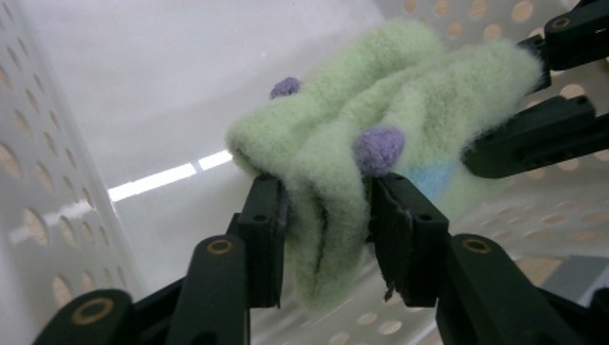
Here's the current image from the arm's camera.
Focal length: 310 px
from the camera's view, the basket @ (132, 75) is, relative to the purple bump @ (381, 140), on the left.
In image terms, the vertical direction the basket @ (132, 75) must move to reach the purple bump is down.
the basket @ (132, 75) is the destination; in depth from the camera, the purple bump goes farther
